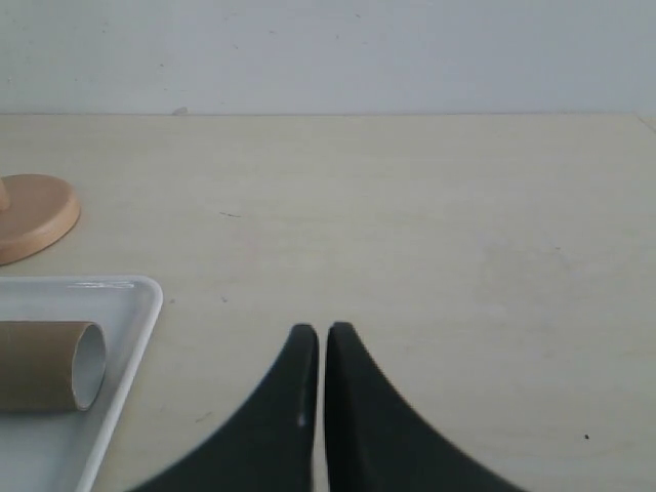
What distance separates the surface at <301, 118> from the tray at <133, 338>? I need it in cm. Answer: ~40.1 centimetres
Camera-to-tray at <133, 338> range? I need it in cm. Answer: ~35.3 centimetres
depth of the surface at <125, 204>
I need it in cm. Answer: ~50.4 centimetres
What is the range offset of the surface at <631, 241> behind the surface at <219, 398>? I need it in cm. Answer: ~12.3 centimetres
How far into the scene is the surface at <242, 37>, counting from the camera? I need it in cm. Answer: ~61.9 centimetres
